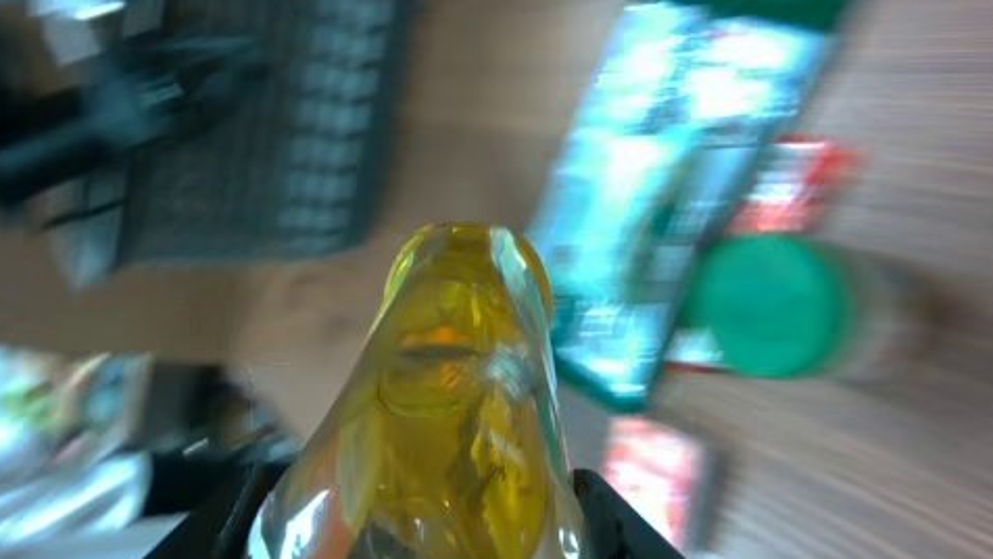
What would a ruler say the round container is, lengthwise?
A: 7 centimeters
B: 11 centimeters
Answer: B
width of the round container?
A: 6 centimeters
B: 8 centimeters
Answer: A
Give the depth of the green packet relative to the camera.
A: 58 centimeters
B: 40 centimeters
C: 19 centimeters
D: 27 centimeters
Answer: B
